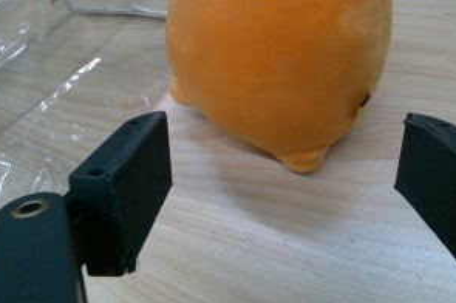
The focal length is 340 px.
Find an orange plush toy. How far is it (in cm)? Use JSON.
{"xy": [279, 14], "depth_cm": 13.2}
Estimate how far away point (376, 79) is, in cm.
16.2
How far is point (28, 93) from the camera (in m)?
0.293
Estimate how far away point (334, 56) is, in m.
0.138
